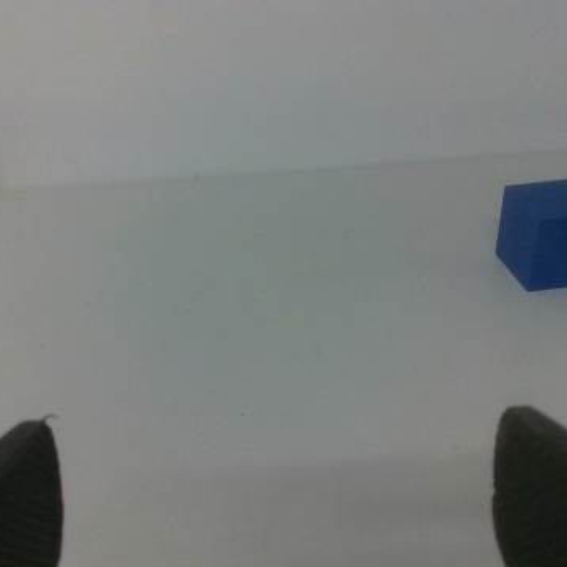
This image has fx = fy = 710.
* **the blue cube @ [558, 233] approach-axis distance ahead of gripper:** 12 inches
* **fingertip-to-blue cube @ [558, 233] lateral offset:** right 7 inches
